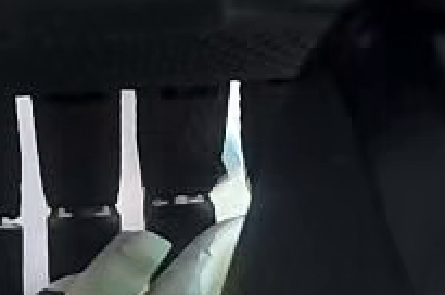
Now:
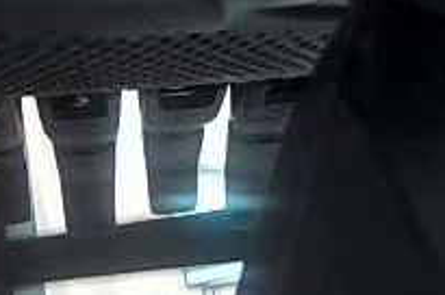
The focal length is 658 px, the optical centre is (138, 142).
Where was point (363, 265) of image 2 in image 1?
on the gripper
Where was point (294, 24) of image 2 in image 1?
on the gripper
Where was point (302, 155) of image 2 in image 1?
on the gripper
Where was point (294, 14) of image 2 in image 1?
on the gripper
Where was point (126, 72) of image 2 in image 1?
on the gripper
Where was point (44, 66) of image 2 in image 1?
on the gripper
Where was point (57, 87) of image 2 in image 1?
on the gripper
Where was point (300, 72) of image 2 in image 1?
on the gripper
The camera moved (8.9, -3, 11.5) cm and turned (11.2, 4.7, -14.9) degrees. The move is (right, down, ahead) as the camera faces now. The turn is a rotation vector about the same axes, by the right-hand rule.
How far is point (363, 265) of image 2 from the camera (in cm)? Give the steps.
Same point in image 1: it moves with the camera, so can't triangulate
Depth by eye ≈ 6.1 cm
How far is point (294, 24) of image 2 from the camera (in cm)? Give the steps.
Same point in image 1: it moves with the camera, so can't triangulate
Depth by eye ≈ 7.4 cm
